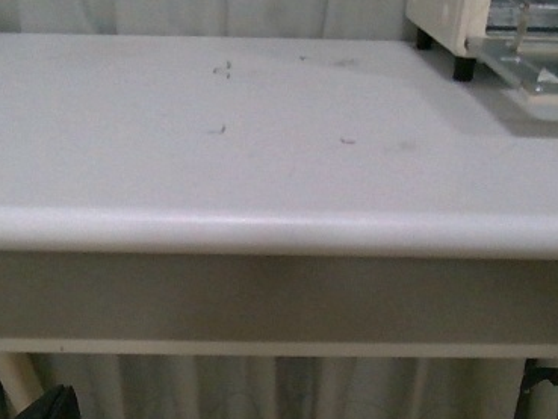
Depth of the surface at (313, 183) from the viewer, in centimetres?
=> 37.7 cm
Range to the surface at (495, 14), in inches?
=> 21.7 in
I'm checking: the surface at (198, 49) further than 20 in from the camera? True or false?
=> True
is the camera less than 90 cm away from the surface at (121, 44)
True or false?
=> True
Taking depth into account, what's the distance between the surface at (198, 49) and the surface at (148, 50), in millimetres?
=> 53 mm
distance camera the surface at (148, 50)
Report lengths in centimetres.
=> 65.4 cm
